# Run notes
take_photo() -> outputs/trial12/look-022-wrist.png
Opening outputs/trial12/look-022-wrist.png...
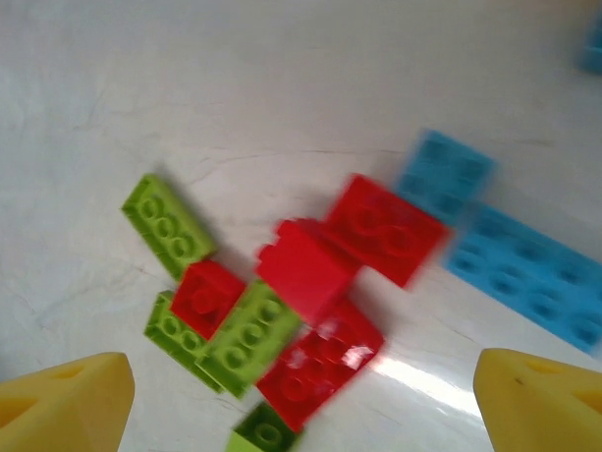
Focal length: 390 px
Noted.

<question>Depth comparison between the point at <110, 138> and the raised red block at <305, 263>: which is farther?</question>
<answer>The point at <110, 138>, by depth.</answer>
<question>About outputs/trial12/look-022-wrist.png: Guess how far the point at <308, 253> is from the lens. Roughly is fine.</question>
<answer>The depth is 17 centimetres.</answer>
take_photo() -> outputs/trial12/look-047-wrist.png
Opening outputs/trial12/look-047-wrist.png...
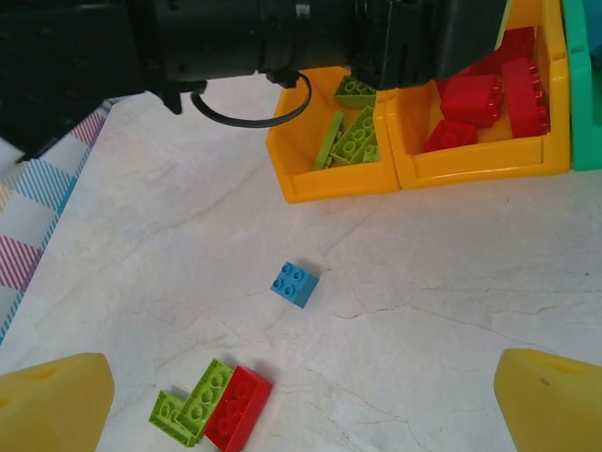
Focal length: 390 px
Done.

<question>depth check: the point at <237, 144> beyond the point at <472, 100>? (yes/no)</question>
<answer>Yes</answer>
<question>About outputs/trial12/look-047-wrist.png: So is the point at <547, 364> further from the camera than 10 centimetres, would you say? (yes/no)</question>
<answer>No</answer>
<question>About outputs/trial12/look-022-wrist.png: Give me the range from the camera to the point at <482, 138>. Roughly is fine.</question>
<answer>Its depth is about 17 centimetres.</answer>
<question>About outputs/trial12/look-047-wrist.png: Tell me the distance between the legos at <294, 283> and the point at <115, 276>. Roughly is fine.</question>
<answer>It's about 33 centimetres.</answer>
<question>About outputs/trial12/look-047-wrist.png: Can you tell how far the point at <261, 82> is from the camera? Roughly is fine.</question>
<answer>It's about 58 centimetres away.</answer>
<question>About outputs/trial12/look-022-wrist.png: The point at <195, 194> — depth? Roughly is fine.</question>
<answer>Depth: 23 centimetres.</answer>
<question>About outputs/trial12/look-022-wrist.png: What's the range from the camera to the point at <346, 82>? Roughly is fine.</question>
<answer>Close to 19 centimetres.</answer>
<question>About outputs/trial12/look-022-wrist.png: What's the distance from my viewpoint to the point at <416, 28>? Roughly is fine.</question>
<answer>About 18 centimetres.</answer>
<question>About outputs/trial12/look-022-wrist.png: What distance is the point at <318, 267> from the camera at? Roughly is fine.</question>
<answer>Roughly 17 centimetres from the viewpoint.</answer>
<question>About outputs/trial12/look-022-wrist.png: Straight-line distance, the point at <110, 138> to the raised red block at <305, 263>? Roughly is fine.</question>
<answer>It comes to 17 centimetres.</answer>
